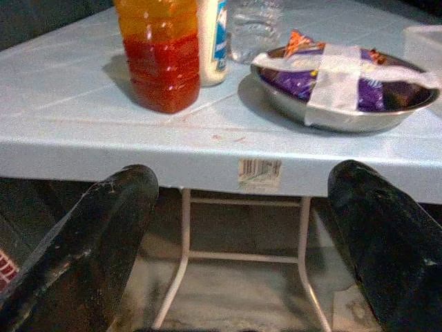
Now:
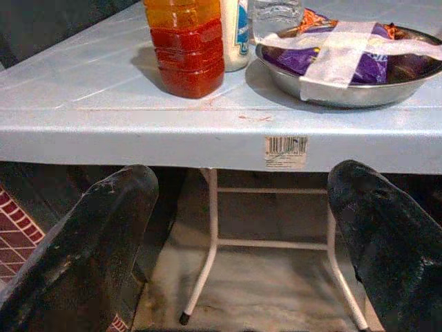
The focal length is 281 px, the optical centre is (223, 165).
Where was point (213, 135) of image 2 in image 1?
[186, 155]
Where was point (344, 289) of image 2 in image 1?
[313, 303]
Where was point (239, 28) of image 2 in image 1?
[217, 43]
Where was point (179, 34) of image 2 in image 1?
[154, 48]
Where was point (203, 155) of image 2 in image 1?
[174, 175]
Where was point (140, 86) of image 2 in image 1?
[111, 96]
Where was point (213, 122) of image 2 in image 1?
[186, 140]
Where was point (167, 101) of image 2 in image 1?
[139, 115]
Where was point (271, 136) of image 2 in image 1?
[245, 158]
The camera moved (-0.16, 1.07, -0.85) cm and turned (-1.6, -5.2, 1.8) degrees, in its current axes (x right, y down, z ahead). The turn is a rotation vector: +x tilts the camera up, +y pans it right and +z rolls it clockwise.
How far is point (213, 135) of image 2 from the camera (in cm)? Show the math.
Match in image 1: (186, 155)
Lens distortion: small
With the camera's turn undone = (186, 155) rotated by (1.6, 5.2, -1.8) degrees = (211, 148)
Shift in y = 148 − 135 = 13 px
Pixels from centre = 148 − 165 = -17 px
Depth = (focal length × move down − pixels from centre × move ahead) ÷ shift = (281 × 1.07 − (-17) × (-0.85)) ÷ 13 = (300.67 − 14.45) ÷ 13 = 286.22 ÷ 13 = 22.0 cm
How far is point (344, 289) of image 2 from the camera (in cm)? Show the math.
Match in image 1: (313, 303)
Lens distortion: small
With the camera's turn undone = (313, 303) rotated by (1.6, 5.2, -1.8) degrees = (345, 295)
Shift in y = 295 − 289 = 6 px, too small to triangulate
Depth by eye ≈ 75.3 cm
